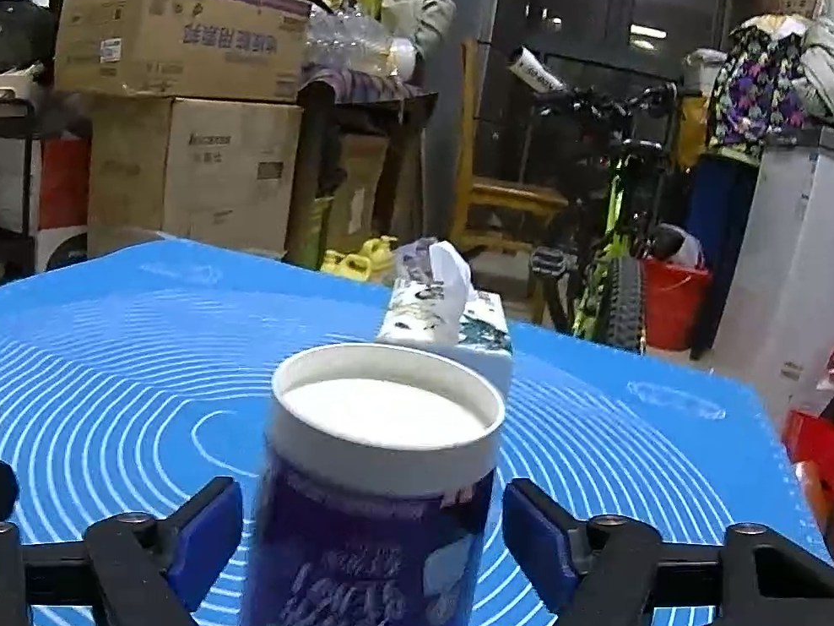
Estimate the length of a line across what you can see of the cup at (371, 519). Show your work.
True size ≈ 5.4 cm
Edges: (257, 503), (482, 535)
Apparent size = √((482 − 257)² + (535 − 503)²) = 227 px
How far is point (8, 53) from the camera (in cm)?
100.9
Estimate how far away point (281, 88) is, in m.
1.260
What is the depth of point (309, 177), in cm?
144.1
